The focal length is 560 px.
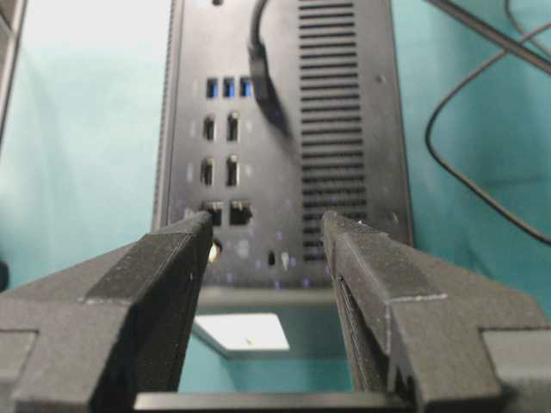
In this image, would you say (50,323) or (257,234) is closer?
(50,323)

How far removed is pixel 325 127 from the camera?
0.903ft

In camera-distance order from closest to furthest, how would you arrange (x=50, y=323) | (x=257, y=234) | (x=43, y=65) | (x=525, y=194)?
1. (x=50, y=323)
2. (x=257, y=234)
3. (x=525, y=194)
4. (x=43, y=65)

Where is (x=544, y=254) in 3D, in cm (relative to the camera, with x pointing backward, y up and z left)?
(-44.0, -3.0, -21.5)

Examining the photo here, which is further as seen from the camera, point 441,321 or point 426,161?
point 426,161

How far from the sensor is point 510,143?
0.48 m

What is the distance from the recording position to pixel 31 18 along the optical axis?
58.8 centimetres

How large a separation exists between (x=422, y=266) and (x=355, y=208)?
0.516ft

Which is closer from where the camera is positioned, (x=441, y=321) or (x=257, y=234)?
(x=441, y=321)

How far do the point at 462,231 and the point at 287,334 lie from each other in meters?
0.21

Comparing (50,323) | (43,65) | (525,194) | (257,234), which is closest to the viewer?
(50,323)

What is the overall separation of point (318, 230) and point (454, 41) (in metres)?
0.35

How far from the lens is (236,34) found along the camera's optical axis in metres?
0.30

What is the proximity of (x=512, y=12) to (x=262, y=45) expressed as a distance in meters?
0.38

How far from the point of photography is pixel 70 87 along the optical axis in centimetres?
54.9

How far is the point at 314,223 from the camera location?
0.26 metres

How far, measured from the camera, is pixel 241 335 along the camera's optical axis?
321 mm

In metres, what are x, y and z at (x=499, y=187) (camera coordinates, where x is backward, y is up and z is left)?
(-0.464, 0.024, -0.189)

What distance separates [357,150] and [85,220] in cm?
30.5

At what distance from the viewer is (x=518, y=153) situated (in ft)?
1.55

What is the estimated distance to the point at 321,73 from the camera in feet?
0.94

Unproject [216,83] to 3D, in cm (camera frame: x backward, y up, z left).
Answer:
(-29.6, 7.0, 2.9)

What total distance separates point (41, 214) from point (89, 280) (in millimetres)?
440
